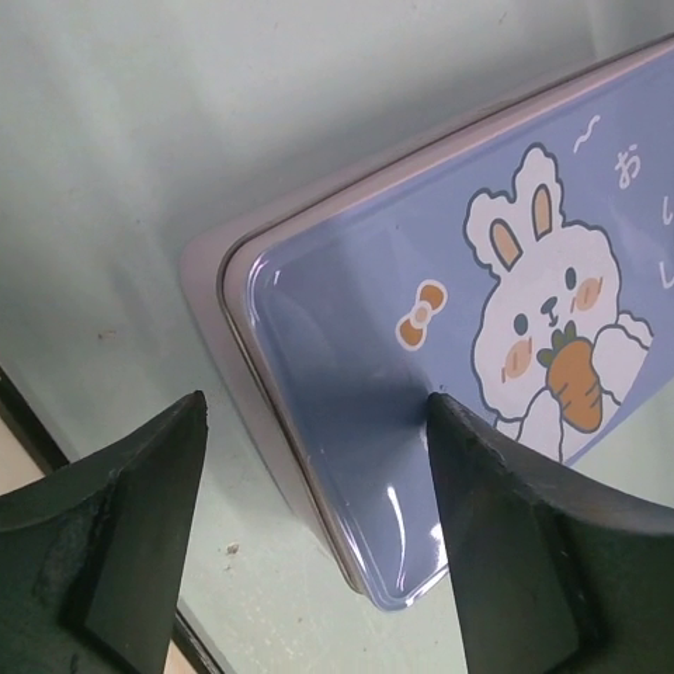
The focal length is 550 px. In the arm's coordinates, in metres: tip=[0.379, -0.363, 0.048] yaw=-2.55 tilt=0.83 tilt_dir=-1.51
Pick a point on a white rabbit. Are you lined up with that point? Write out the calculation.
White rabbit: pixel (558, 354)
Where the gripper would land if lowered vertically: (313, 406)
Error right in the picture ≈ 0.080 m
Error up in the picture ≈ 0.009 m
Picture right, in the arm's axes = (cos(yaw), sin(yaw)) = (cos(-2.55), sin(-2.55)) = (-0.830, -0.558)
Picture up, in the arm's axes = (-sin(yaw), cos(yaw)) = (0.558, -0.830)
Move = error right × picture right + error up × picture up = 0.080 × (-0.830, -0.558) + 0.009 × (0.558, -0.830) = (-0.061, -0.052) m
Goal = tip + move = (0.379, -0.363) + (-0.061, -0.052) = (0.318, -0.415) m
Distance to move = √((-0.061)² + (-0.052)²) = 0.080 m
Lined up (within 0.02 m)? 0.080 ≥ 0.02, so no
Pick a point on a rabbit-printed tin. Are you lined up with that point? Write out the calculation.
Rabbit-printed tin: pixel (499, 270)
Where the gripper would land if lowered vertically: (313, 406)
Error right in the picture ≈ 0.051 m
Error up in the picture ≈ 0.036 m
Picture right, in the arm's axes = (cos(yaw), sin(yaw)) = (cos(-2.55), sin(-2.55)) = (-0.830, -0.558)
Picture up, in the arm's axes = (-sin(yaw), cos(yaw)) = (0.558, -0.830)
Move = error right × picture right + error up × picture up = 0.051 × (-0.830, -0.558) + 0.036 × (0.558, -0.830) = (-0.022, -0.058) m
Goal = tip + move = (0.379, -0.363) + (-0.022, -0.058) = (0.357, -0.421) m
Distance to move = √((-0.022)² + (-0.058)²) = 0.062 m
Lined up (within 0.02 m)? 0.062 ≥ 0.02, so no
